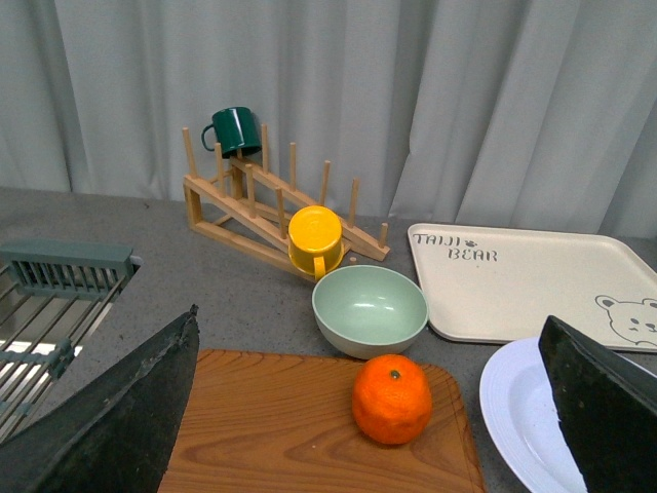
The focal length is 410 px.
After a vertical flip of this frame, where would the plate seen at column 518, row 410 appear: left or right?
right
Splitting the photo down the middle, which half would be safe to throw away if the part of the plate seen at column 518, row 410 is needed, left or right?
left
